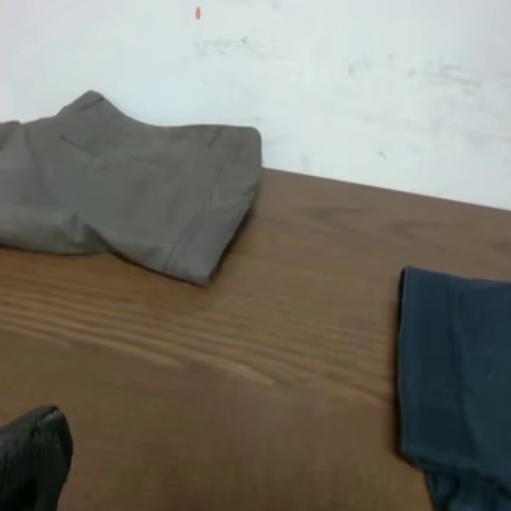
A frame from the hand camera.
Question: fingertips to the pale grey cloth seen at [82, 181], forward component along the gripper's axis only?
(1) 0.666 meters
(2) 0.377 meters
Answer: 2

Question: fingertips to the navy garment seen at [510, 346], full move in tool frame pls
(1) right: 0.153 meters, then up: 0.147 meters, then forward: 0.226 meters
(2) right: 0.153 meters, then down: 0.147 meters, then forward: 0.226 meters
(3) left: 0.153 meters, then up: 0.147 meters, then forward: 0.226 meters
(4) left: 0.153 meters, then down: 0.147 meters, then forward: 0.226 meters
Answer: 2

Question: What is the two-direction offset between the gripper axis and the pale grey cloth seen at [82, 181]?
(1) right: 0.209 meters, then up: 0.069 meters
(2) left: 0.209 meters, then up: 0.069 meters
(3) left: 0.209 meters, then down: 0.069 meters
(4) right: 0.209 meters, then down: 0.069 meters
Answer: 3

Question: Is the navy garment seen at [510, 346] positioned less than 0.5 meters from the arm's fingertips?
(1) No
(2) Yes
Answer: 2

